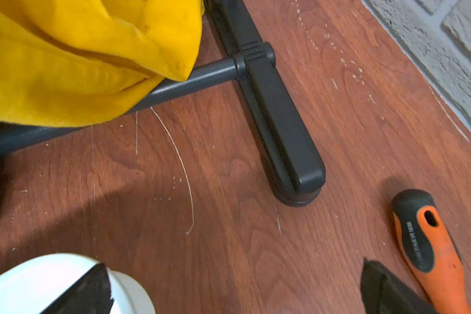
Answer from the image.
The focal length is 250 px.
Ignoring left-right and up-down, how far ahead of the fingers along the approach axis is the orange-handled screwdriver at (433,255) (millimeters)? approximately 53 millimeters
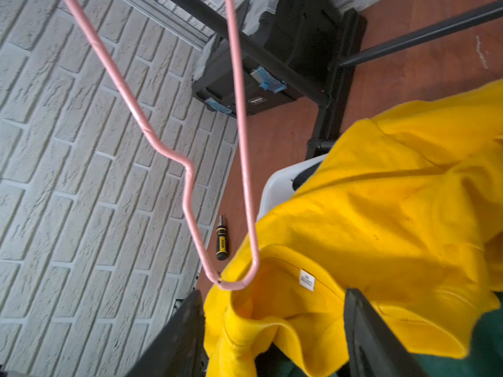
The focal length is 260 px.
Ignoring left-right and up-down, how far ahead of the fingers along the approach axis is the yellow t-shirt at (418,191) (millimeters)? approximately 101 millimeters
